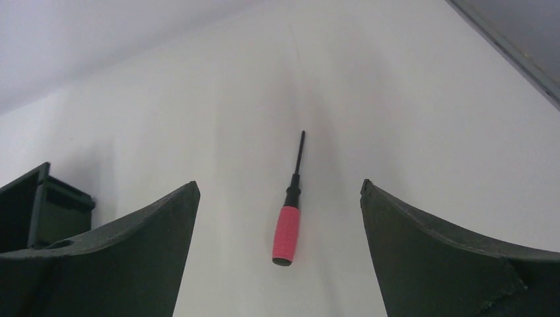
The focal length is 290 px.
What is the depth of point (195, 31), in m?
0.526
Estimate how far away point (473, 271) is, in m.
0.062
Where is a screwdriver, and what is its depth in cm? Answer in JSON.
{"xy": [286, 232], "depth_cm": 26.4}
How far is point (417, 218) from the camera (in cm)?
9.5
